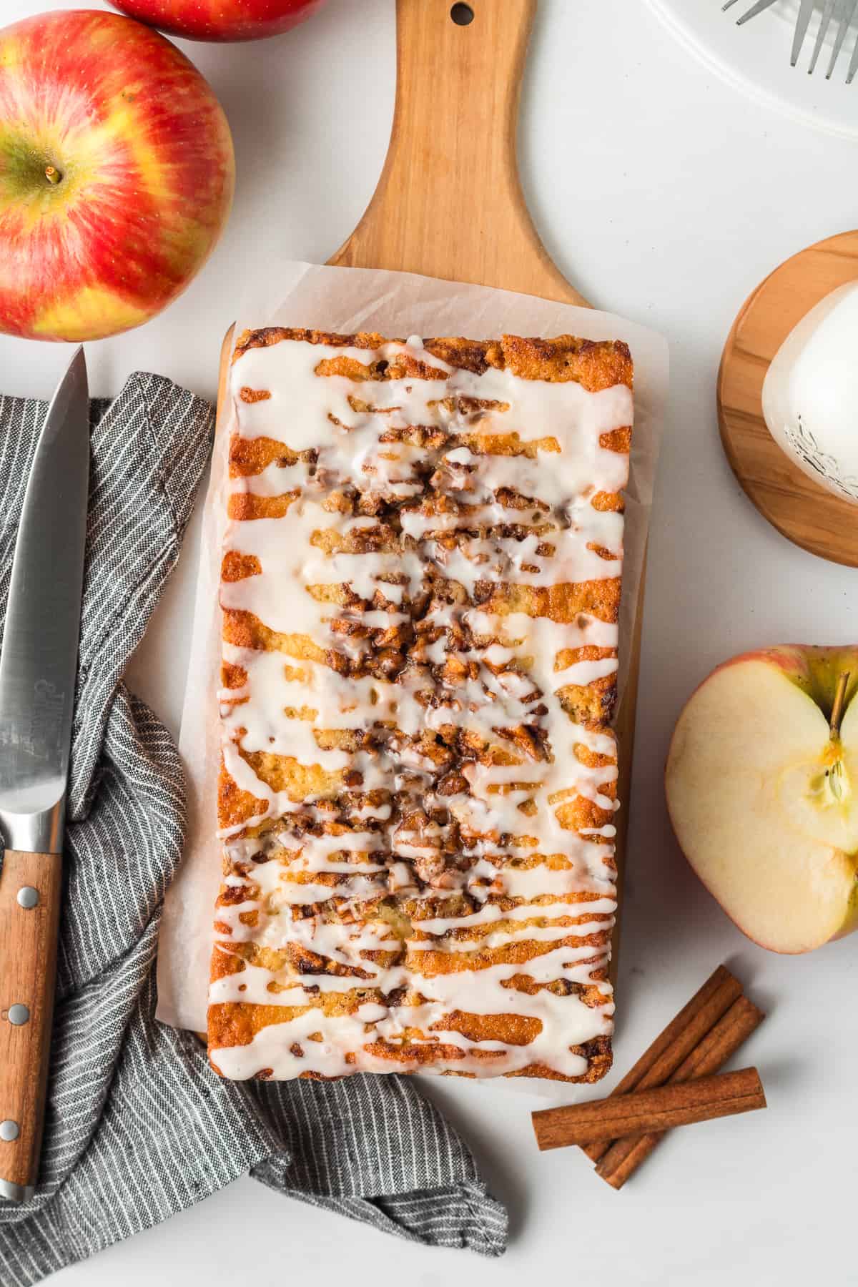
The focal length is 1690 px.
The distance from the camera to the cinnamon stick @ 651,1110 is 54 centimeters.
The 3D distance between the cinnamon stick @ 651,1110 and the point at 244,784 comes to 17 centimeters.
Measured from the camera, the point at 308,106 is 55 centimeters away.
